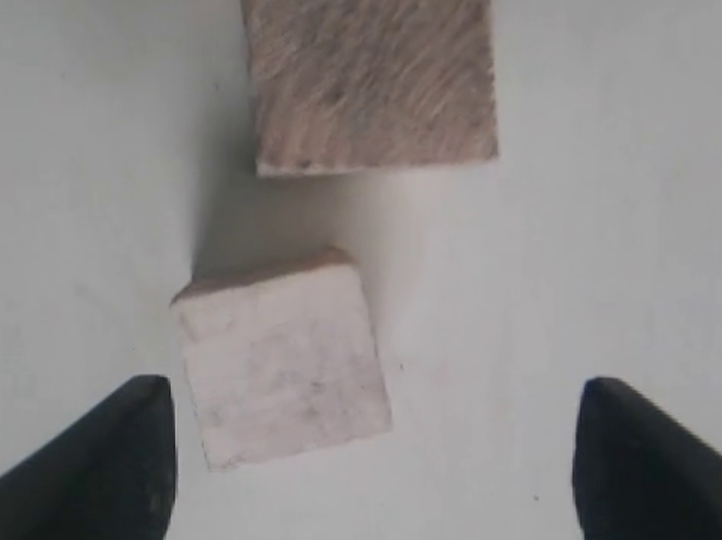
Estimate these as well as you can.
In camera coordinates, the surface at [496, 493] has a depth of 20.2 centimeters.
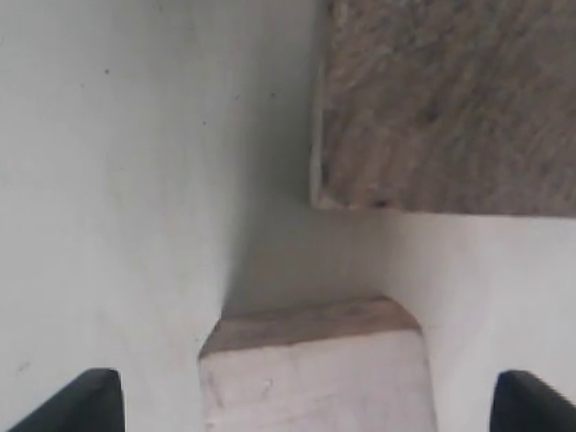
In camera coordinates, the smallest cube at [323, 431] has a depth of 10.4 centimeters.
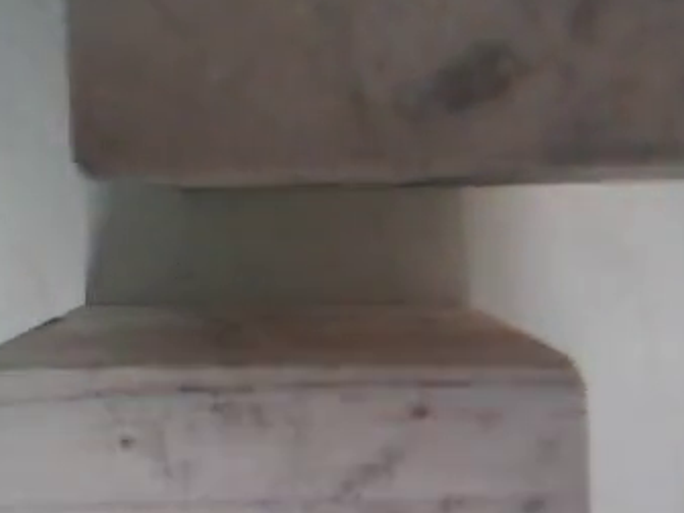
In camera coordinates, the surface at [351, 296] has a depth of 15.0 centimeters.
